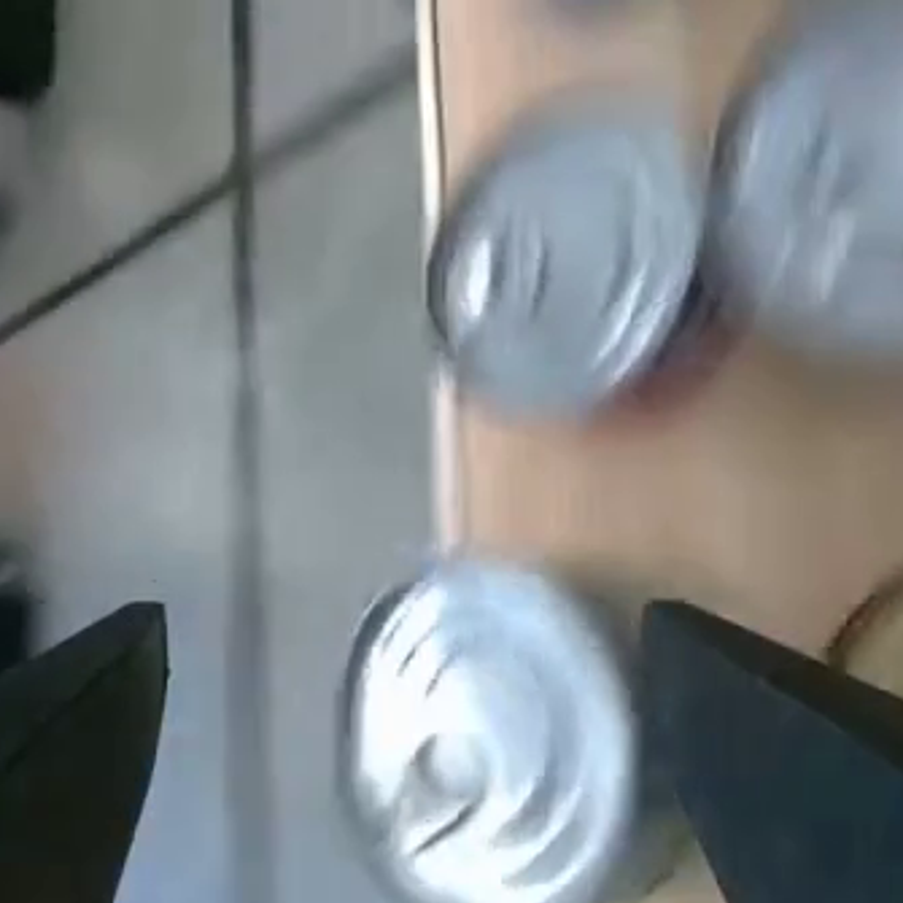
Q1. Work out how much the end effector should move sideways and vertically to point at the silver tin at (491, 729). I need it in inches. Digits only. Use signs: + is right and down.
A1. (0.9, 2.3)

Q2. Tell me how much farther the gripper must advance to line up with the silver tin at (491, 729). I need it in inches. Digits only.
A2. 2.6

